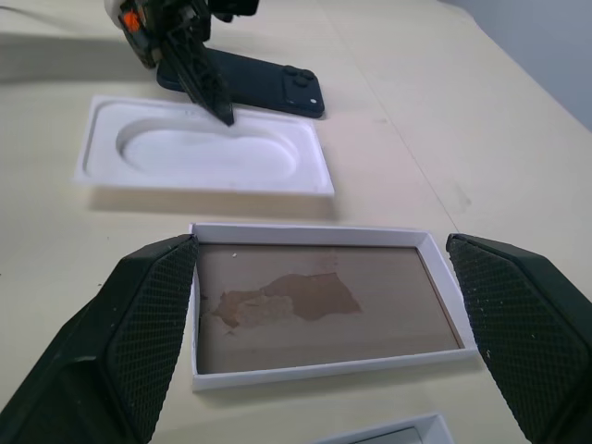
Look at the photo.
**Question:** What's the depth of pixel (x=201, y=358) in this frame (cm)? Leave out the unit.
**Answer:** 18.8

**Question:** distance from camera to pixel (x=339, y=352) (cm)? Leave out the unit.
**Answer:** 20.8

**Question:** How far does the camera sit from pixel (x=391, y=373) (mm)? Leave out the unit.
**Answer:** 207

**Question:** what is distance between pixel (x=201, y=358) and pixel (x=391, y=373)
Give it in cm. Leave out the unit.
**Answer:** 10.7

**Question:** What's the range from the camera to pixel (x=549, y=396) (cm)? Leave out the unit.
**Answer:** 6.3

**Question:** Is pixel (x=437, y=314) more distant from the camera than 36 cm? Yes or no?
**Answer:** no

